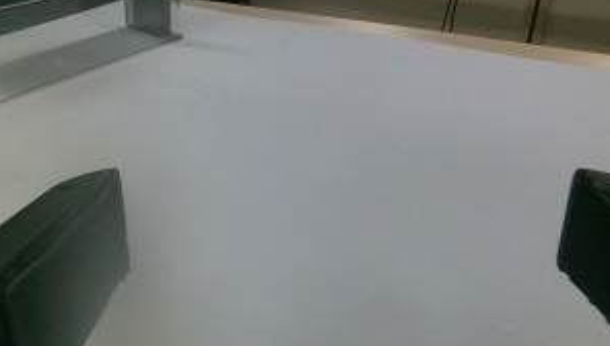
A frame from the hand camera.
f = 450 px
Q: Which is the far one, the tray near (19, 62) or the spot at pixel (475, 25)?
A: The spot at pixel (475, 25) lies farther out.
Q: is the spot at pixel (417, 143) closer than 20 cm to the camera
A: no
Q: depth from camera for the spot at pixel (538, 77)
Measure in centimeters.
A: 37.0 cm.
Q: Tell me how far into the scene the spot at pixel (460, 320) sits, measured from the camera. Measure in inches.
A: 7.1 in.
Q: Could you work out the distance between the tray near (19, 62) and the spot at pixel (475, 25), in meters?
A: Around 1.417 m, point to point.
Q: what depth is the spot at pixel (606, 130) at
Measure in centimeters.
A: 29.2 cm or so.
